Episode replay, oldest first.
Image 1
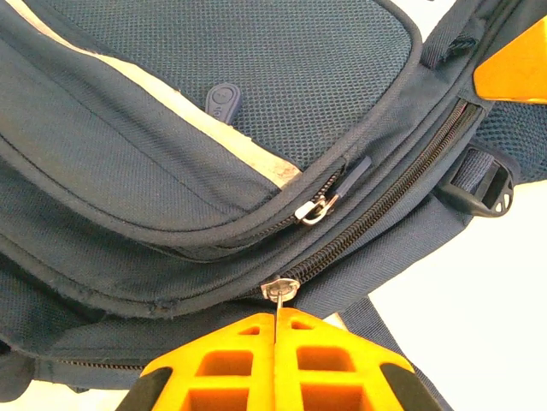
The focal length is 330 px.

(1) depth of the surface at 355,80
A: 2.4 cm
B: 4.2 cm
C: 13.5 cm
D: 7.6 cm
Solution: C
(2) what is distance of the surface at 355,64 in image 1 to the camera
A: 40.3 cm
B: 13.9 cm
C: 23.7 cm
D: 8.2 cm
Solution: B
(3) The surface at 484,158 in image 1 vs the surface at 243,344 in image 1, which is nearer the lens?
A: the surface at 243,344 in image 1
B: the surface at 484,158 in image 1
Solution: A
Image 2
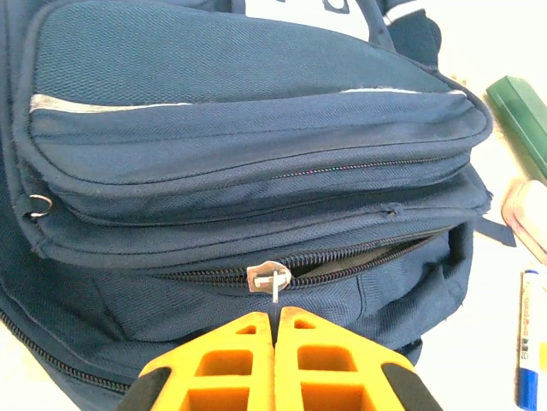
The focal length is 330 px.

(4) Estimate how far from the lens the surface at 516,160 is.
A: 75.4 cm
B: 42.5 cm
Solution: B
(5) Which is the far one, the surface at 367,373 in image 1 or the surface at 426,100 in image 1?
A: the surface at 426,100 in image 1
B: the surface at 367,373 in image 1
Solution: A
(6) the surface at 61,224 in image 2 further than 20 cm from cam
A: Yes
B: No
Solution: B
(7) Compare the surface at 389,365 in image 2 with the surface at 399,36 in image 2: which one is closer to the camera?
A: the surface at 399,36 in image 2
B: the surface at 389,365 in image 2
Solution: B
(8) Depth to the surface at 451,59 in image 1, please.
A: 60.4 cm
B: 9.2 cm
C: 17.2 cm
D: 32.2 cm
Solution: C
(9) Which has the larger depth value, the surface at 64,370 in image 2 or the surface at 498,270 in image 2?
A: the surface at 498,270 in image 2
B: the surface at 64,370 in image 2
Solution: A
